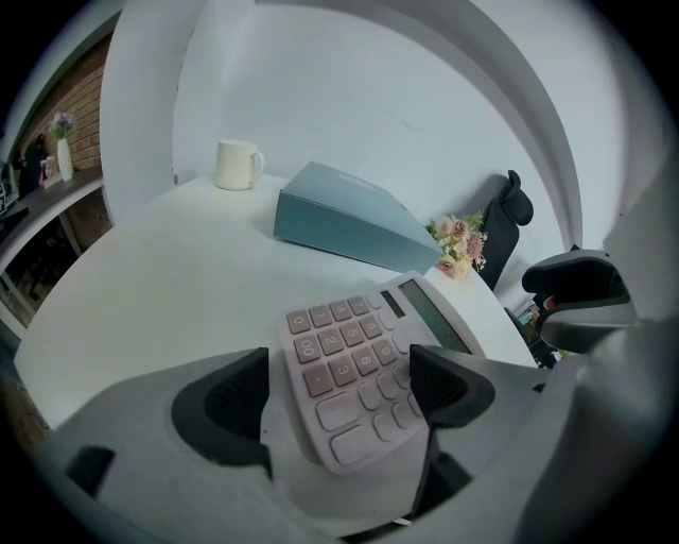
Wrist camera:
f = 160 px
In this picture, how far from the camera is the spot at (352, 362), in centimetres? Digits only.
10.0
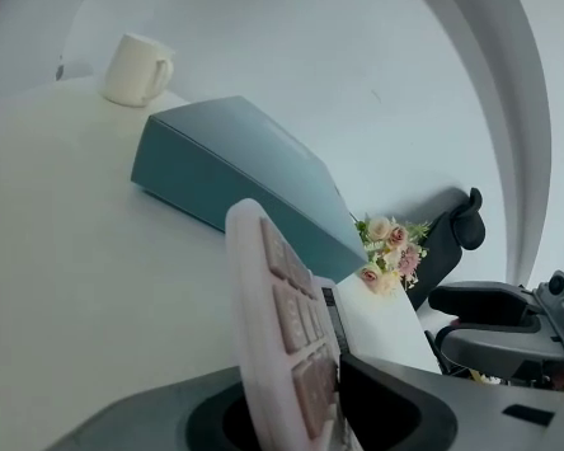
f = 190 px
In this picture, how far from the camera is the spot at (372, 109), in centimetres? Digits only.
44.4
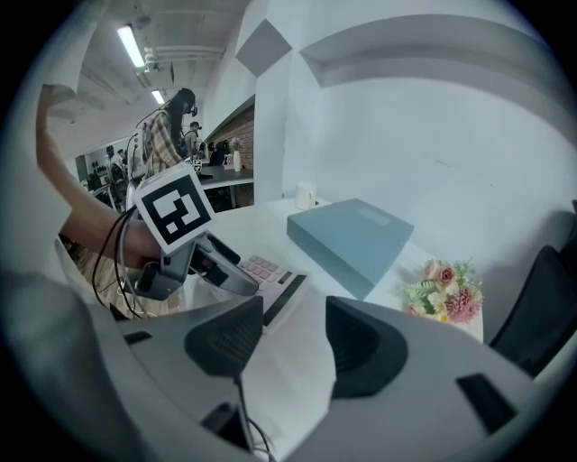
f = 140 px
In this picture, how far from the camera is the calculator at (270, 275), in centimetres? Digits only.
22.5
